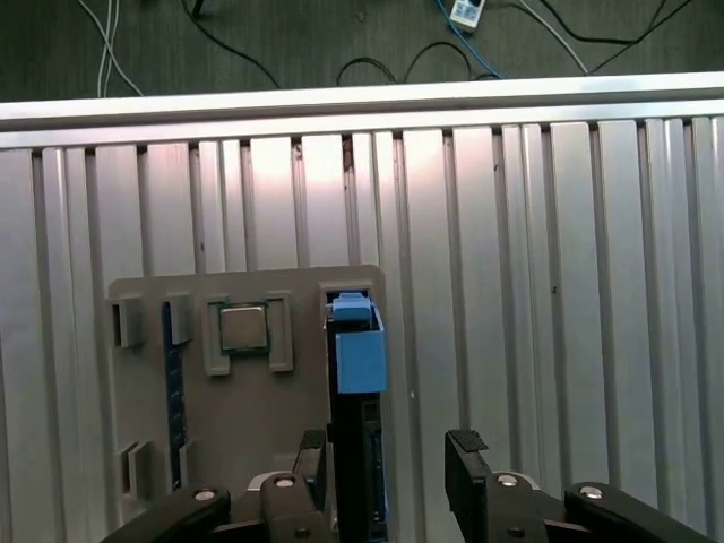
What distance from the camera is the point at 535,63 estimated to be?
1.223 meters

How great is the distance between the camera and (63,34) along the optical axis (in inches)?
46.27

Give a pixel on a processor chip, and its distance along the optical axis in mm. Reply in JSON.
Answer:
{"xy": [243, 328], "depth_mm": 329}

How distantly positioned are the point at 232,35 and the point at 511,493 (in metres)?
1.336

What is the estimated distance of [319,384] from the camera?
1.124ft

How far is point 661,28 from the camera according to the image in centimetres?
124.5

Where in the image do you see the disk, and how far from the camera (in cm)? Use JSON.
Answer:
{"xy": [359, 375], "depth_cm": 19.2}

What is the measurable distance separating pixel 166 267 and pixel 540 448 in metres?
0.329

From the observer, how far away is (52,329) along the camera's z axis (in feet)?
1.129

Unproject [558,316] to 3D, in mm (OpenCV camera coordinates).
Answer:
(162, 32, 364)

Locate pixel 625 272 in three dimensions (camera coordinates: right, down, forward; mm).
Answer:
(216, -4, 362)

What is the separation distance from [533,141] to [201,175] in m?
0.265

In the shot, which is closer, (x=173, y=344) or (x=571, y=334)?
(x=173, y=344)

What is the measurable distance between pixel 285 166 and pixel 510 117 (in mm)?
184

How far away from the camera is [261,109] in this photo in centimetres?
35.2

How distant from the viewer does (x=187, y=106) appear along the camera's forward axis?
1.140 feet

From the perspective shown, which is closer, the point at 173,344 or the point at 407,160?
the point at 173,344

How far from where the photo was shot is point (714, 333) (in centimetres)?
36.4
